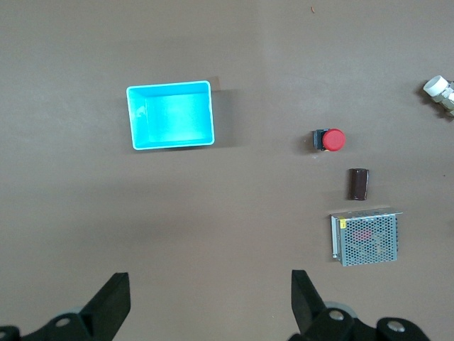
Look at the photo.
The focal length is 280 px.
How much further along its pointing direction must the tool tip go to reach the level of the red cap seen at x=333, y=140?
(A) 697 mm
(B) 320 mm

B

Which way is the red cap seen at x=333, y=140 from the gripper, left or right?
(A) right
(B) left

A

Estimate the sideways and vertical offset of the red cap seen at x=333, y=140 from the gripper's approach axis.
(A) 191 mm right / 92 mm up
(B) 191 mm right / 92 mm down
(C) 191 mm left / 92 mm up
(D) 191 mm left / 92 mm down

A

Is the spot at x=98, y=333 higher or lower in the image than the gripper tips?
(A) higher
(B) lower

B

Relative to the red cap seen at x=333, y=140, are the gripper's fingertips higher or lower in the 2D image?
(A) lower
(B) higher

A

